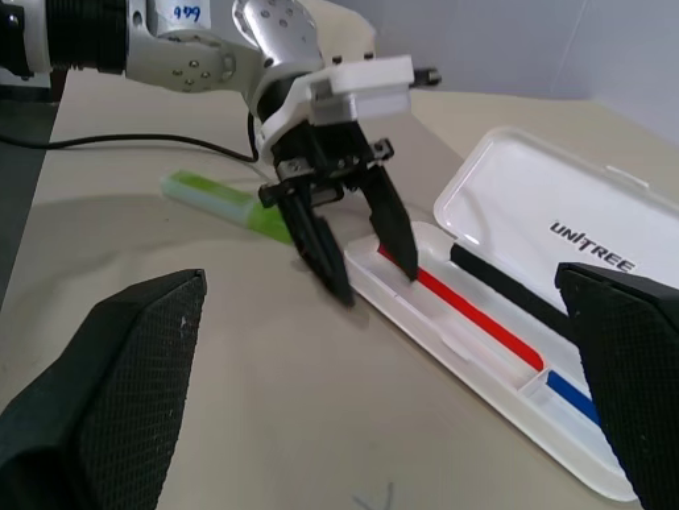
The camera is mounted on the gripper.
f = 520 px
From the lens, the spot at pixel (499, 183) is about 35.1 cm away.
The front-to-back separation from the spot at pixel (281, 448) back to the spot at pixel (489, 187) is 11.8 cm.
The distance between the lens and the spot at pixel (470, 293) is 33.9 cm.
Ranking the spot at pixel (103, 405) and the spot at pixel (133, 63) by depth, the farther comes out as the spot at pixel (133, 63).
The real-world distance between the spot at pixel (427, 315) and the spot at pixel (281, 448) is approximately 12.3 cm.
